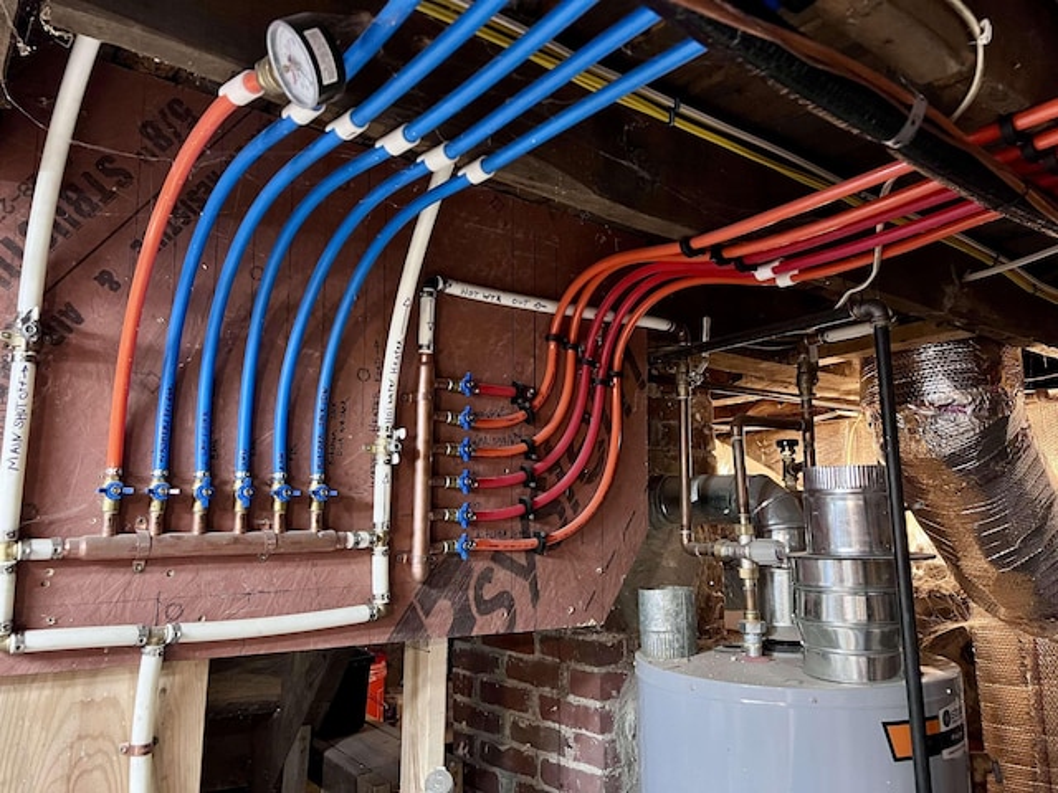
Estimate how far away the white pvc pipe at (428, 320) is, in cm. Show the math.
Opposite edges: (428, 287), (425, 353)
Physical span ≈ 10.8 cm
Span in the image = √((428 - 425)² + (353 - 287)²) = 66 px
Focal length ≈ 770 px
Depth = focal length × physical span / span in the image = 770 × 10.8 / 66 = 126.0 cm
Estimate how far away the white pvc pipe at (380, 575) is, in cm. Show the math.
Opposite edges: (379, 546), (380, 604)
Physical span ≈ 8.8 cm
Span in the image = √((380 - 379)² + (604 - 546)²) = 58 px
Depth = focal length × physical span / span in the image = 770 × 8.8 / 58 = 116.8 cm
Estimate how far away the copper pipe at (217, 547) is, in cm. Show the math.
Opposite edges: (64, 549), (371, 541)
Physical span ≈ 39.9 cm
Span in the image = √((371 - 64)² + (549 - 541)²) = 307 px
Depth = focal length × physical span / span in the image = 770 × 39.9 / 307 = 100.1 cm
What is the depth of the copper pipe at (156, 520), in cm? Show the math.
Opposite edges: (157, 500), (155, 536)
Physical span ≈ 4.6 cm
Span in the image = √((157 - 155)² + (536 - 500)²) = 36 px
Depth = focal length × physical span / span in the image = 770 × 4.6 / 36 = 98.4 cm
